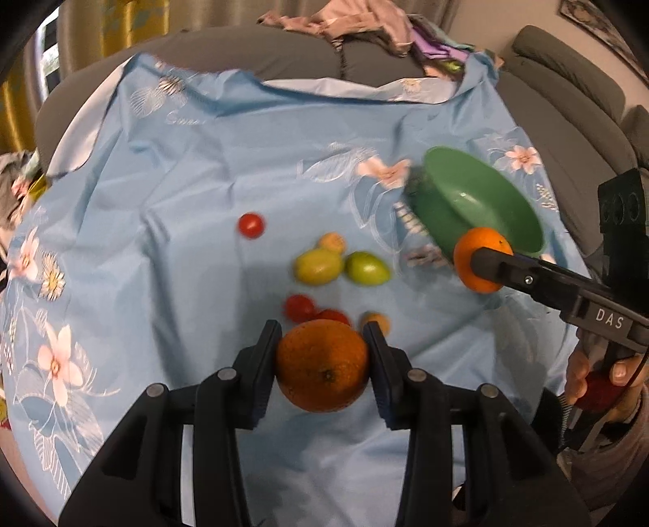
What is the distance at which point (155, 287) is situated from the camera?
0.18 metres

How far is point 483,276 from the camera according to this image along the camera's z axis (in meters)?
0.12

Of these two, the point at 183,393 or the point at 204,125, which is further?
the point at 204,125

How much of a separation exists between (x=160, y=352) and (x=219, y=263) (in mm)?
108

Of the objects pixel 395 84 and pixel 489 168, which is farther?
pixel 395 84

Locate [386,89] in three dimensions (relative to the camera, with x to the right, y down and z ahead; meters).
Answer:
(0.147, -0.421, 0.475)

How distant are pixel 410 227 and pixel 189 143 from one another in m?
0.34

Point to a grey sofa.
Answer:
(282,52)

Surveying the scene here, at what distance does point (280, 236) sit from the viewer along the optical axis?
0.26 m

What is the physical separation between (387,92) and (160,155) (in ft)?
1.67

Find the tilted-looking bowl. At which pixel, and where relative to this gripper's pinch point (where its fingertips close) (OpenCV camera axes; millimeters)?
(477, 200), offset (252, -142, 217)

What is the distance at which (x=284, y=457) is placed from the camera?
14.1cm

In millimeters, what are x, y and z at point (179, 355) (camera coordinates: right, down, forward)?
(-120, 74, 169)

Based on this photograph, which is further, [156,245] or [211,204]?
[211,204]

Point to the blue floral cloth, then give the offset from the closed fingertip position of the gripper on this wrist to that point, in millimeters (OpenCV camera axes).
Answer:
(182, 226), offset (-158, -77, 109)

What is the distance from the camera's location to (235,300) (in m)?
0.21

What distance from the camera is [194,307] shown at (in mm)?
201

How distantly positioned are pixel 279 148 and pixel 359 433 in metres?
0.37

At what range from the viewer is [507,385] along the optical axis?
18.4 cm

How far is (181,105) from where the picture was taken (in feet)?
1.16
